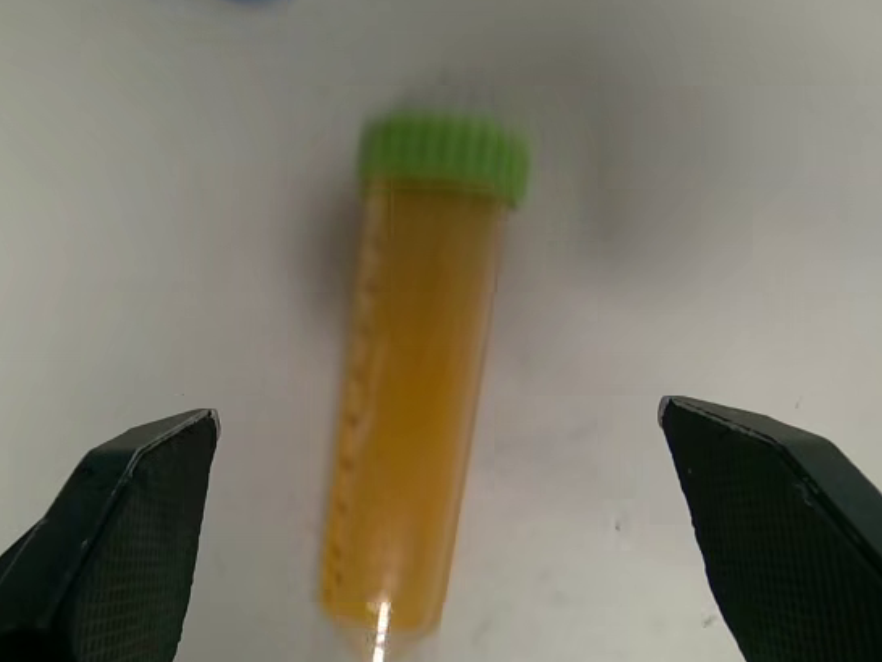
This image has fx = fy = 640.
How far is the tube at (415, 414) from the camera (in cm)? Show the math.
True size ≈ 2.9 cm
Edges: (341, 407), (473, 420)
Size in pixels = √((473 − 341)² + (420 − 407)²) = 133 px
Depth = focal length × true size ÷ size in pixels = 640 × 2.9 ÷ 133 = 14.0 cm
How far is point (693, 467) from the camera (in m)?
0.091
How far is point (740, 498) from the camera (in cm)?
7.9
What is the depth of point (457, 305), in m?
0.129
